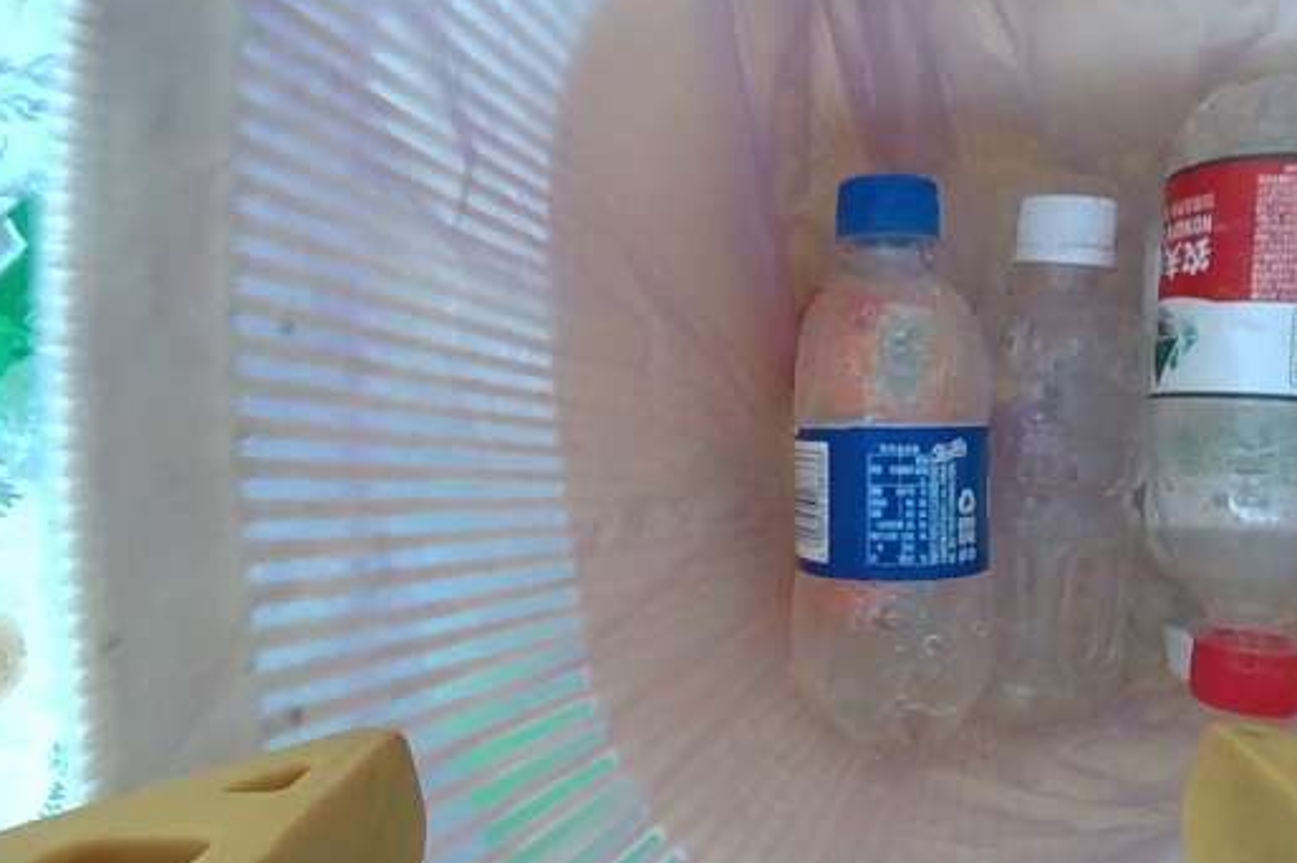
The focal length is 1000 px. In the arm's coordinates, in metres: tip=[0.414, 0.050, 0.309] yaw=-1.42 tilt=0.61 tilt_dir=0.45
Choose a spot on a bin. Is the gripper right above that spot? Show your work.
Bin: pixel (367, 316)
Spot straight below the gripper: (939, 618)
Gap right in the picture ≈ -0.073 m
Gap up in the picture ≈ 0.056 m
Picture right, in the arm's axes = (cos(yaw), sin(yaw)) = (cos(-1.42), sin(-1.42)) = (0.150, -0.989)
Picture up, in the arm's axes = (-sin(yaw), cos(yaw)) = (0.989, 0.150)
Move = gap right · picture right + gap up · picture up = -0.073 · (0.150, -0.989) + 0.056 · (0.989, 0.150) = (0.044, 0.081) m
Target = tip + move = (0.414, 0.050) + (0.044, 0.081) = (0.458, 0.131) m
Length of the move = √(0.044² + 0.081²) = 0.092 m
Lined up (within 0.02 m)? 0.092 ≥ 0.02, so no
